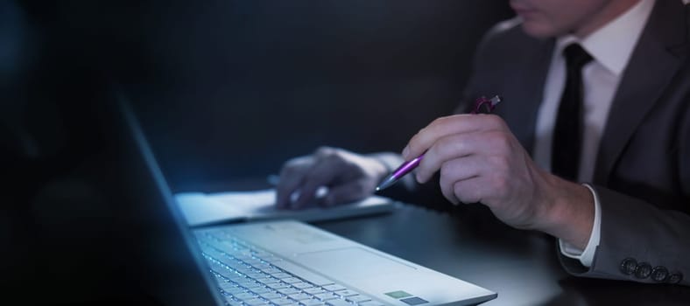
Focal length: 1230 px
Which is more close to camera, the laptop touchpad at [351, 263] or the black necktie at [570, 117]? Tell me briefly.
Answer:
That's the laptop touchpad.
